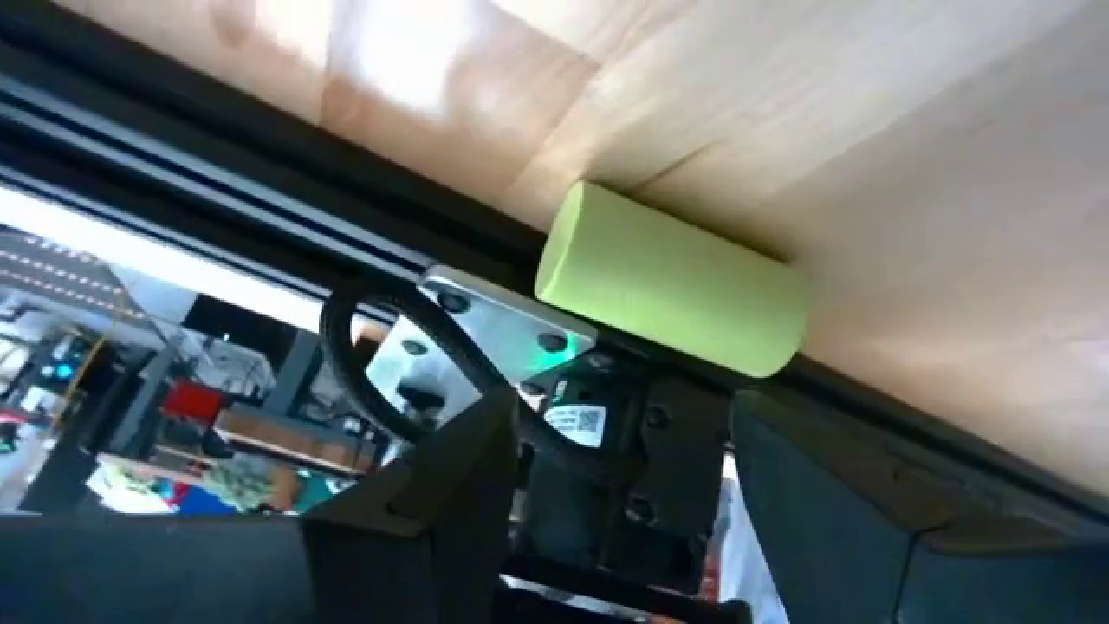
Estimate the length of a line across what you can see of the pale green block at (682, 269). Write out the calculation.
Actual span ≈ 2.8 cm
Endpoints: (656, 339), (698, 229)
Span in pixels = sqrt((698 - 656)^2 + (339 - 229)^2) = 118 px
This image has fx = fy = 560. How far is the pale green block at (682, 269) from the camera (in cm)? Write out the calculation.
Distance from the camera = focal length * actual span / span in pixels = 560 * 2.8 / 118 = 13.3 cm
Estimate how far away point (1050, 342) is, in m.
0.146
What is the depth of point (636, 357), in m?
0.169
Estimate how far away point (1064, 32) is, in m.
0.078
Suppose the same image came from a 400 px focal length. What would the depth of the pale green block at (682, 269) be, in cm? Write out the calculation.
Distance from the camera = focal length * actual span / span in pixels = 400 * 2.8 / 118 = 9.5 cm
